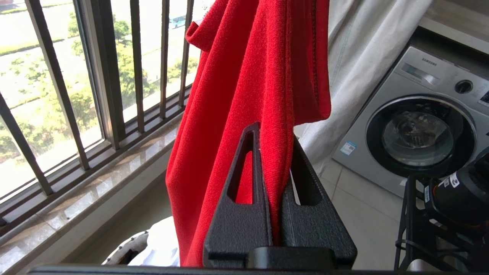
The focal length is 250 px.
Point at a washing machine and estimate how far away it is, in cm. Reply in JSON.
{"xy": [418, 133], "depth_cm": 146.8}
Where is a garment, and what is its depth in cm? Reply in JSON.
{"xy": [372, 26], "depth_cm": 62.1}
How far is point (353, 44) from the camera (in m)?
0.669
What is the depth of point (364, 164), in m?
1.566
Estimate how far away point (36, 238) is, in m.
0.773
